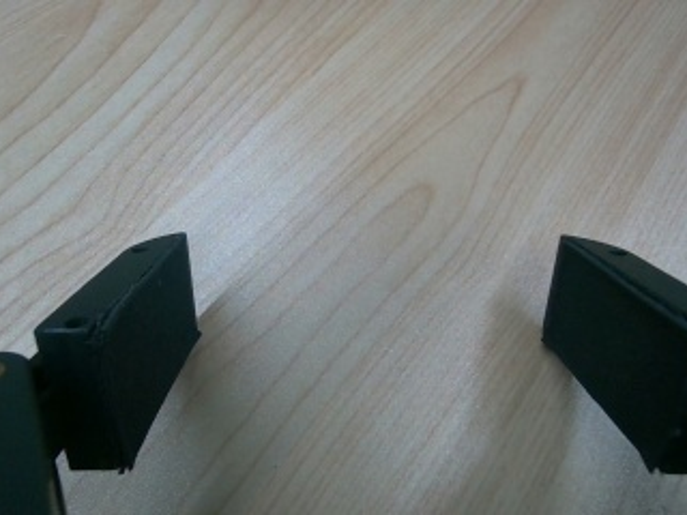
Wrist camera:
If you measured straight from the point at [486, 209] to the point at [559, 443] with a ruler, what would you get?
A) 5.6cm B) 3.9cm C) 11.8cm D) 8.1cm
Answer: A)
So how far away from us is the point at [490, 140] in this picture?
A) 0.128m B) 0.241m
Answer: A)
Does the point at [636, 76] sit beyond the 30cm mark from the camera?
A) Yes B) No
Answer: B)
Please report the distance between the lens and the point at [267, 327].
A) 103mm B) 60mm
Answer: A)
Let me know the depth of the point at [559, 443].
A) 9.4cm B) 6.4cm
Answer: A)
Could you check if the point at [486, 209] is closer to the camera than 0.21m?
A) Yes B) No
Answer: A)
